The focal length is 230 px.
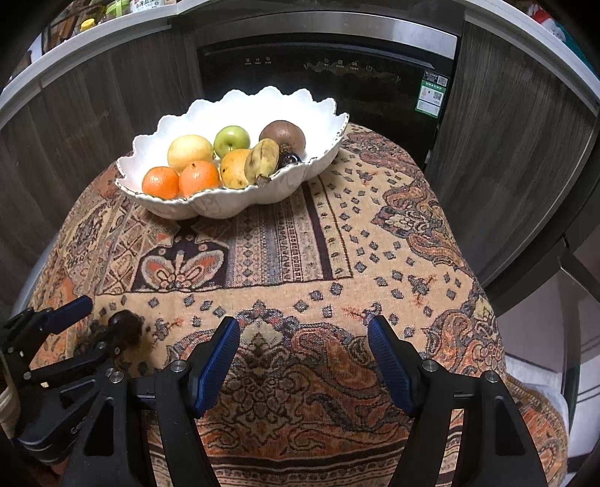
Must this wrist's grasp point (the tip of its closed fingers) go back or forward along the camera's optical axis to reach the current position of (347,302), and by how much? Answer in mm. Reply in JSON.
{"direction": "forward", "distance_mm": 44}

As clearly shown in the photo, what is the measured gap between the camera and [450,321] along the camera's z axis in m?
0.157

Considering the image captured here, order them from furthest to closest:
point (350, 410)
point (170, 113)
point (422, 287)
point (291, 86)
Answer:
1. point (170, 113)
2. point (291, 86)
3. point (422, 287)
4. point (350, 410)

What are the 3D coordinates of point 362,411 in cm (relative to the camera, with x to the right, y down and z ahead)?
(3.9, 10.3, 12.6)

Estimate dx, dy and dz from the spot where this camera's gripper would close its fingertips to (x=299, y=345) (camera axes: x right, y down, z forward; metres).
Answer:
(-0.004, 0.026, 0.026)

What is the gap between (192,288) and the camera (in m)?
0.183

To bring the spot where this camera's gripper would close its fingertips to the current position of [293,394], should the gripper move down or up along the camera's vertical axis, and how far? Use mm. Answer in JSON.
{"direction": "down", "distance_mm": 54}

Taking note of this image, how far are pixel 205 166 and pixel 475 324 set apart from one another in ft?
0.992

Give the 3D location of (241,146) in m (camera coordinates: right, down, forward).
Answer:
(-0.075, -0.137, 0.253)

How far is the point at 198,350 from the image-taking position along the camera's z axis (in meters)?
0.086

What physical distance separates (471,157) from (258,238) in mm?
426

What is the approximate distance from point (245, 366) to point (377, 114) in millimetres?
461

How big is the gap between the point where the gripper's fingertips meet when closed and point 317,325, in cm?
3.8

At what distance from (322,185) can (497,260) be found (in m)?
0.550

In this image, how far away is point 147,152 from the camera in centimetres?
24.3

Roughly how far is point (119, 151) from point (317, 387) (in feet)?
2.052

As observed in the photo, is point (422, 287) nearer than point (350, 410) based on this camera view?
No

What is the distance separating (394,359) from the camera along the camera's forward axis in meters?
0.081

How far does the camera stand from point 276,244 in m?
0.208

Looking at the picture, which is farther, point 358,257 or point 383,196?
point 383,196

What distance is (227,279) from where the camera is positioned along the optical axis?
0.613 ft

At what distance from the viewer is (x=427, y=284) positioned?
17.9 centimetres

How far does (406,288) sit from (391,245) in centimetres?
4.6

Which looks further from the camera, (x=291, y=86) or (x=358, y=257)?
(x=291, y=86)

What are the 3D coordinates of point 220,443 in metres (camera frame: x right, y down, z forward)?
(-0.055, 0.124, 0.109)

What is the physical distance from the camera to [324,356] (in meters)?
0.150

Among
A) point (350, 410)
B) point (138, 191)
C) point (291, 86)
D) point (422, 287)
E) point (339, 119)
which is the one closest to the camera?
point (350, 410)
